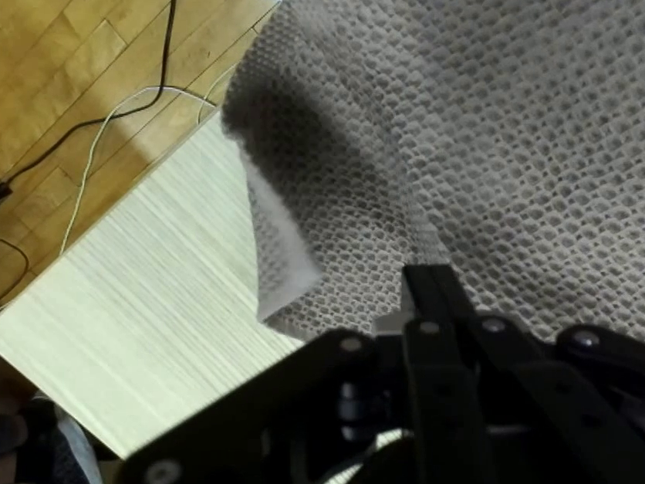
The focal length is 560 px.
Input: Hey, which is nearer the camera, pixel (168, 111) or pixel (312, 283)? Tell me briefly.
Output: Pixel (312, 283), I think.
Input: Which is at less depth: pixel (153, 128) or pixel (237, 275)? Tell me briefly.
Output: The nearer one is pixel (237, 275).
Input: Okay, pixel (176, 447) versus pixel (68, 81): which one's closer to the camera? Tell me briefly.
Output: Pixel (176, 447), it seems.
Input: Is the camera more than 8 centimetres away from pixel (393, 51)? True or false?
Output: true
